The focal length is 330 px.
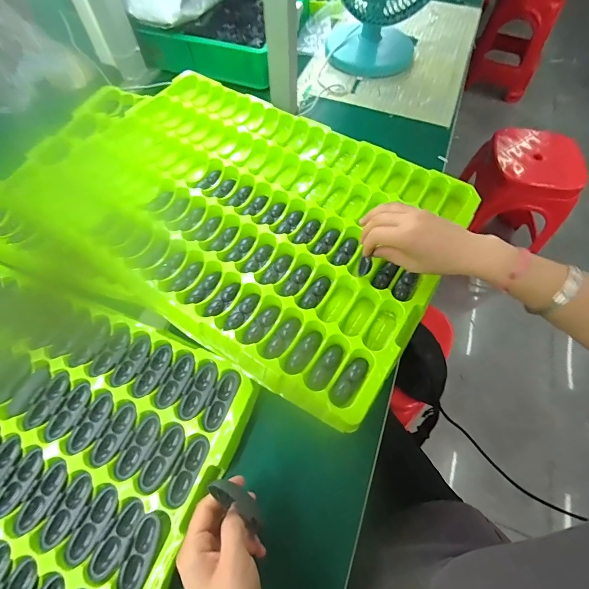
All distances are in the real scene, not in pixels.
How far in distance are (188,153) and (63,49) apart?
41.2 centimetres

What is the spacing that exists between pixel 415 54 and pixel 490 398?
101.9 cm

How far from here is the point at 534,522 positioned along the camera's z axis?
837 mm

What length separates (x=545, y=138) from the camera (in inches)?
40.53

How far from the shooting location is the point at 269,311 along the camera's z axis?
41.6 centimetres

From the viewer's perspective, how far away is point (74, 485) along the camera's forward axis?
0.339 meters

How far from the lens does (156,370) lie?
0.395 metres

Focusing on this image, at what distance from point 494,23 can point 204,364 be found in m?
2.345

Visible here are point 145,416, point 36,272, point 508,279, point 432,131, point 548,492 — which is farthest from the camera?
point 548,492

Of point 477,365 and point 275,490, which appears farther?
point 477,365

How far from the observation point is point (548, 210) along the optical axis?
3.285 feet

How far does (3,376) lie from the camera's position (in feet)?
1.340

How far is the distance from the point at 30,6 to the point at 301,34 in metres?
0.535

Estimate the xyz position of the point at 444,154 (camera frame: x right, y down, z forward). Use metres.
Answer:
(0.270, -0.253, 0.590)

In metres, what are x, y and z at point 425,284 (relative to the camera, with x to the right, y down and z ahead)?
(0.159, -0.012, 0.400)

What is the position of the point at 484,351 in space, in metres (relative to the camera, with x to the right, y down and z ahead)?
(0.632, 0.188, 1.092)

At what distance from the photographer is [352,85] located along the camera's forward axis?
68.9cm

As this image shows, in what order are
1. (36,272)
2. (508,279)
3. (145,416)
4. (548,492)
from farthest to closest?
(548,492), (36,272), (145,416), (508,279)

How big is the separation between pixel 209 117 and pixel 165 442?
1.691 ft

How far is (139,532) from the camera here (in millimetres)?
313

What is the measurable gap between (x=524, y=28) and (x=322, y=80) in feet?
5.619

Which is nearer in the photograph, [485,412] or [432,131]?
[432,131]

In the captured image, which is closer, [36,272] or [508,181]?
[36,272]
